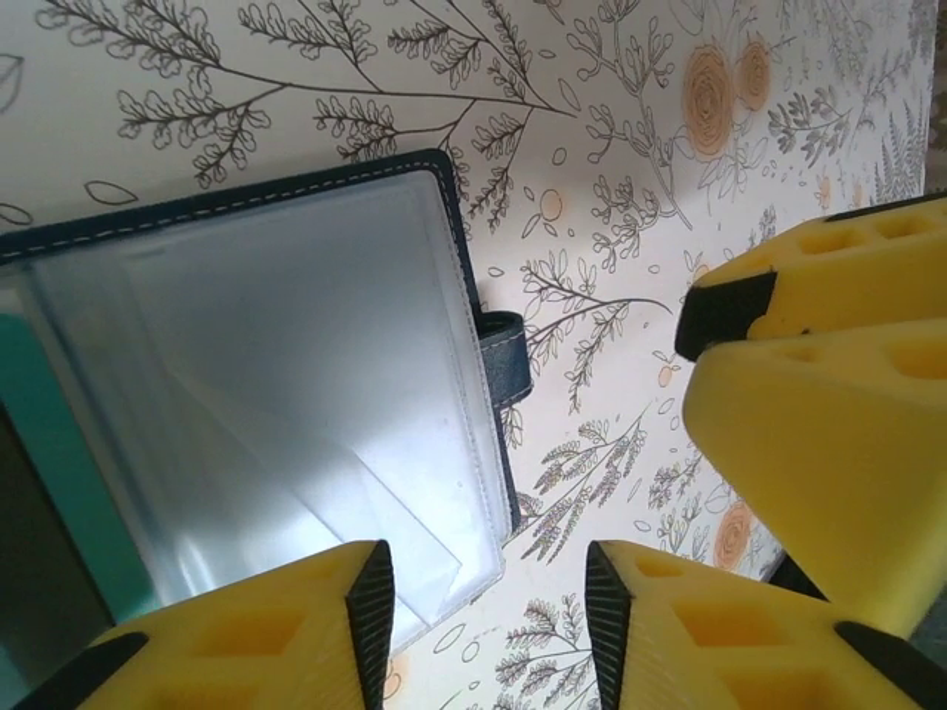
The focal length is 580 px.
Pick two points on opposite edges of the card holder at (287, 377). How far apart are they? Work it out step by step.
Actual size ≈ 9.2 cm
Opposite edges: (97, 462), (529, 376)
Size in the image = sqrt((529 - 97)^2 + (462 - 376)^2) = 440 px
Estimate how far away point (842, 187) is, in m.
0.324
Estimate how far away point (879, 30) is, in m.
0.329
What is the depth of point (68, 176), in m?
0.087
